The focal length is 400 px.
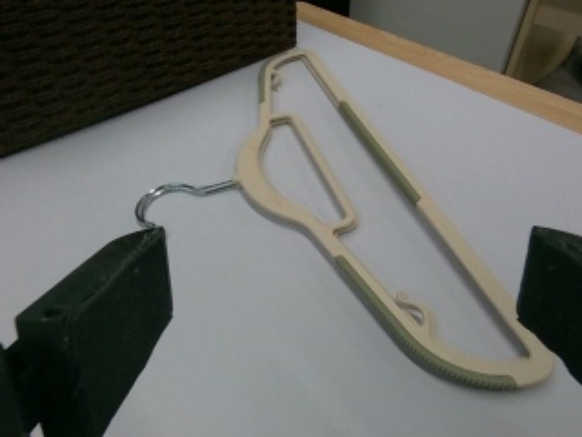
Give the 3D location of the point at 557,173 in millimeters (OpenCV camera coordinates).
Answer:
(217, -36, 310)

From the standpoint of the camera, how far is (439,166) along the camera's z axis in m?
0.325

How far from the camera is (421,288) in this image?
0.245 meters

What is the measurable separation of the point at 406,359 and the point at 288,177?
0.172 meters

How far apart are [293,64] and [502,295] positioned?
13.80 inches

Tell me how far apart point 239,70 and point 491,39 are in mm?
1219

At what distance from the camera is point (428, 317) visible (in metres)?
0.228

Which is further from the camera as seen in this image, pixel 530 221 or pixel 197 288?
pixel 530 221

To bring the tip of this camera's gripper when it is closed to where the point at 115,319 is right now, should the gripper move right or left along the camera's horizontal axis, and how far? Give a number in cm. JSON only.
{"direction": "left", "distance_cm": 4.5}

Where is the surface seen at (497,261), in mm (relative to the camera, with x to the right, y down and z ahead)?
(137, 28, 255)

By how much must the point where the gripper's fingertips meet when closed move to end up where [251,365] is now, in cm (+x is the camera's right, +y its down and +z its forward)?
(-3.5, 7.4, 10.6)

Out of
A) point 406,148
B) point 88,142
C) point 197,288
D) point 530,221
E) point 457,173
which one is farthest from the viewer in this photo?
point 88,142

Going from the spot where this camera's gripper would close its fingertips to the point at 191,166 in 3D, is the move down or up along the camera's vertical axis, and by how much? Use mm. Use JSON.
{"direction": "up", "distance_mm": 51}

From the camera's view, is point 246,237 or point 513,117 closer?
point 246,237

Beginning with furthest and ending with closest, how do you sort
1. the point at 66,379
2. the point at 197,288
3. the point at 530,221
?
the point at 530,221 > the point at 197,288 > the point at 66,379

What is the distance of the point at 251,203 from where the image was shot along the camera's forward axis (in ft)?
1.013

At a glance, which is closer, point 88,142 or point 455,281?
point 455,281

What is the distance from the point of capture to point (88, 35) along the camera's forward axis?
0.351m

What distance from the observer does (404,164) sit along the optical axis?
12.69 inches

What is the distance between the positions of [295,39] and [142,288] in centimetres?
47.5

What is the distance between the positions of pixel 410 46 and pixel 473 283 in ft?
1.319

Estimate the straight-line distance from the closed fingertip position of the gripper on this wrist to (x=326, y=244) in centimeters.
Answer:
15.8

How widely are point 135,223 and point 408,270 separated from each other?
0.658 ft

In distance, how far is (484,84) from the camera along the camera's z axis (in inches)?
17.84

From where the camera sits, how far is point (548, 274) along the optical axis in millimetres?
82

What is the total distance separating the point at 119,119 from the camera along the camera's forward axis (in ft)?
1.324

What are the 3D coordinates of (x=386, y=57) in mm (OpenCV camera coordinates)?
(115, -193, 468)
